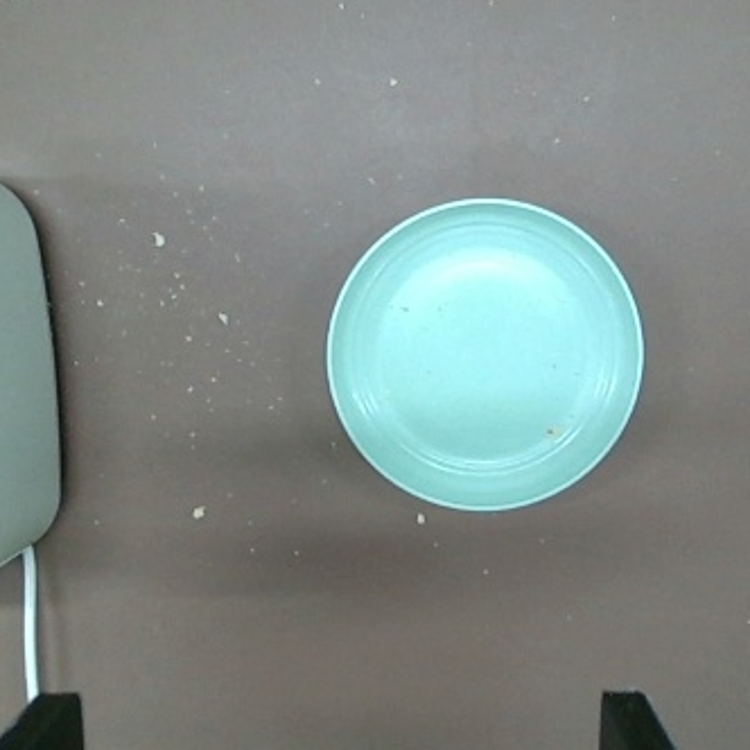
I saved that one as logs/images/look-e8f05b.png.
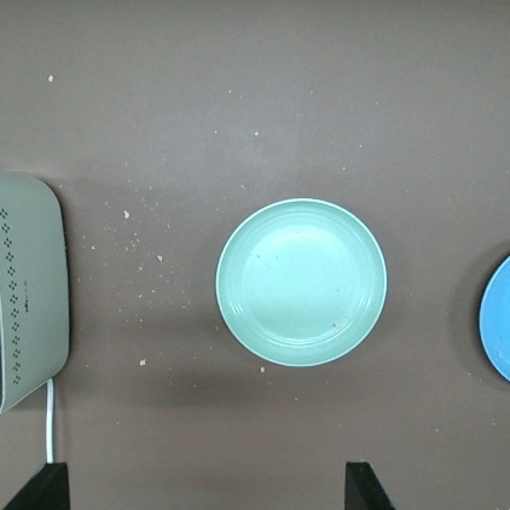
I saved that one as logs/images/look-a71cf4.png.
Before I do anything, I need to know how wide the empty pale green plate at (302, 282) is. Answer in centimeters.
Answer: 20.0 centimeters
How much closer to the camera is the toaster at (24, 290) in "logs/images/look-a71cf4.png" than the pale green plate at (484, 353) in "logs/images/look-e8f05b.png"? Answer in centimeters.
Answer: 11.4 centimeters
